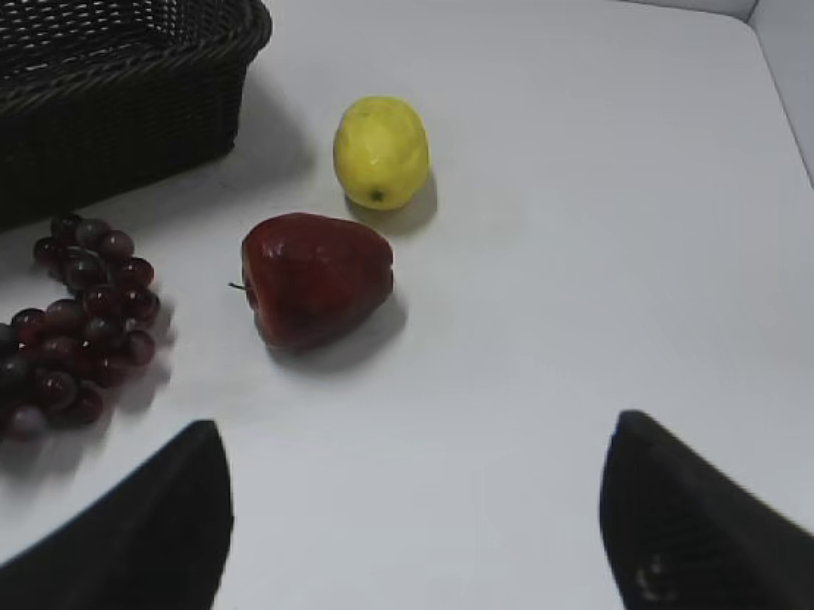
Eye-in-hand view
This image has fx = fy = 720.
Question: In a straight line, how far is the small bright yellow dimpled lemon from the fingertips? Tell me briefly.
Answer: Around 13.1 inches, I'd say.

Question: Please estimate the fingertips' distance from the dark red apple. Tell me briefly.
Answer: About 9.9 inches from the dark red apple.

